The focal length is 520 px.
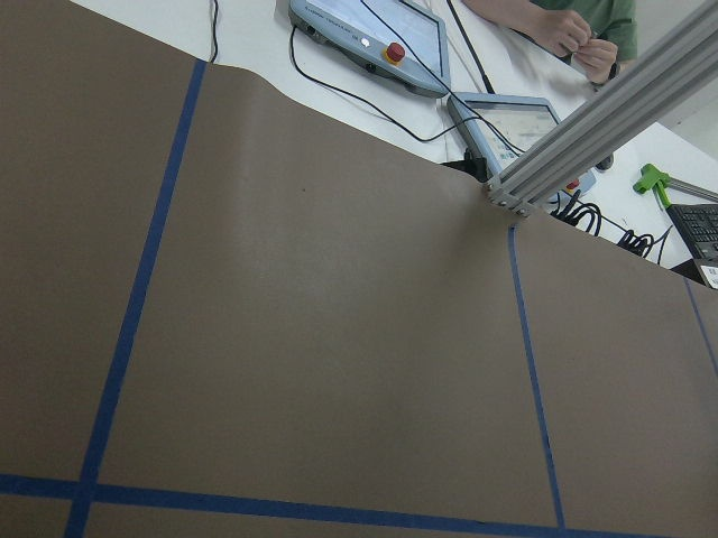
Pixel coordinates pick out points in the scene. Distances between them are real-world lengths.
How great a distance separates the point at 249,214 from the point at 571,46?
944 millimetres

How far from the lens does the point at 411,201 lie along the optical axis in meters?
0.580

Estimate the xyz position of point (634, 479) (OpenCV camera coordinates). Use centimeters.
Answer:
(29.5, 22.3, 55.8)

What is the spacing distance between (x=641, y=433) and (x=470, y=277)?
0.897ft

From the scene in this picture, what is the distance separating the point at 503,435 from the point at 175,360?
30.6 cm

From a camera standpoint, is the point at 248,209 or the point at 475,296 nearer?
the point at 248,209

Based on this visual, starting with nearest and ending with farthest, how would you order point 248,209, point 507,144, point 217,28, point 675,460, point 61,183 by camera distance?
point 61,183
point 248,209
point 675,460
point 217,28
point 507,144

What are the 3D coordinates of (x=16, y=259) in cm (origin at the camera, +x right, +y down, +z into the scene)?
(-22.6, -0.8, 34.3)

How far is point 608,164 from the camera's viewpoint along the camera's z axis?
1.113 metres

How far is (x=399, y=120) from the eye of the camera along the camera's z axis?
0.823 m

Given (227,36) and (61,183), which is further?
(227,36)

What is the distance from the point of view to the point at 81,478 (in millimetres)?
306

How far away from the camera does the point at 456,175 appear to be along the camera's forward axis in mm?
643

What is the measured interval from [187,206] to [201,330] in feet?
0.355

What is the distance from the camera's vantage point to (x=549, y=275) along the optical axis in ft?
2.138

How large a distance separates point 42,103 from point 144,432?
0.877ft

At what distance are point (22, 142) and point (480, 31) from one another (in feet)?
3.281

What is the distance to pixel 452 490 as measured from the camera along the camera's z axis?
0.434m

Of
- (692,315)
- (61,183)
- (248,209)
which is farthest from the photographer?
(692,315)

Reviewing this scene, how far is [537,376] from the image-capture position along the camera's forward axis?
554 mm

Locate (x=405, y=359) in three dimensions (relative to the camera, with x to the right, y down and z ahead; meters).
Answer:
(0.042, 0.079, 0.473)

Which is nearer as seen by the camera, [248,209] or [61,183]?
[61,183]

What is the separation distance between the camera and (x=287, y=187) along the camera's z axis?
494mm
